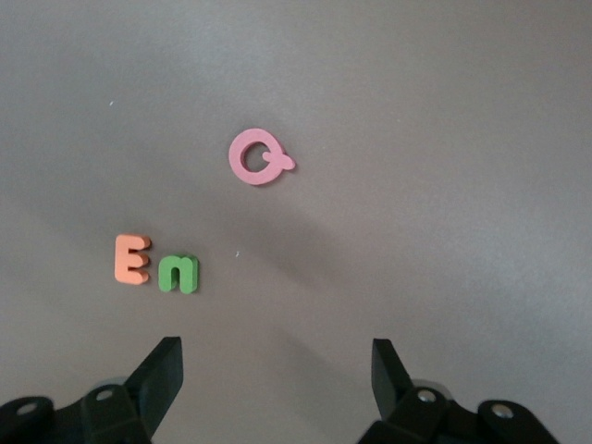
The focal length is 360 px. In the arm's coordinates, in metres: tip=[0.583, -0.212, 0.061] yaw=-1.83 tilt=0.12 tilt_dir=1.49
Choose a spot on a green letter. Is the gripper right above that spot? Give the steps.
Green letter: at (176, 268)
Going straight down, the gripper lands at: (295, 312)
Error right in the image ≈ -0.076 m
Error up in the image ≈ 0.029 m
Image right, in the arm's axes = (cos(yaw), sin(yaw)) = (cos(-1.83), sin(-1.83)) = (-0.256, -0.967)
Image up, in the arm's axes = (-sin(yaw), cos(yaw)) = (0.967, -0.256)
Move = error right × image right + error up × image up = -0.076 × (-0.256, -0.967) + 0.029 × (0.967, -0.256) = (0.047, 0.066) m
New position = tip + move = (0.583, -0.212) + (0.047, 0.066) = (0.630, -0.146) m
Length of the move = √(0.047² + 0.066²) = 0.081 m
Lined up (within 0.02 m)? 0.081 ≥ 0.02, so no
